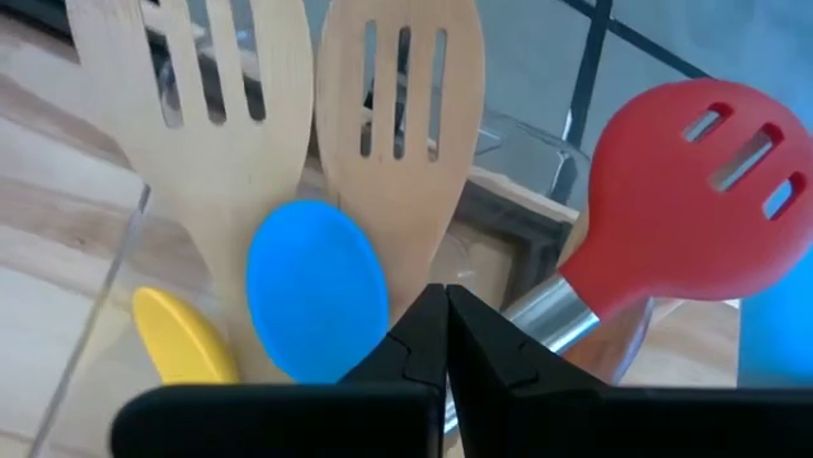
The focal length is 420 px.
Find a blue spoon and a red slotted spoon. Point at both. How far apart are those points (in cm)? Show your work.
Blue spoon: pixel (315, 286), depth ≈ 13.3 cm
Red slotted spoon: pixel (692, 191), depth ≈ 12.3 cm
Gap in the image plane ≈ 11.9 cm
Depth gap = 13.3 - 12.3 = 1.0 cm
Total distance = sqrt(gap in the image plane^2 + depth gap^2) = sqrt(11.9^2 + 1.0^2) = 11.9 cm
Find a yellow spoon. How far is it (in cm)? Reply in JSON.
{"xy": [178, 333], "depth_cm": 12.5}
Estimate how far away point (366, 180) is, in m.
0.142
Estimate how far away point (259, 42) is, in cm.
13.1
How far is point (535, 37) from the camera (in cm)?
153.6
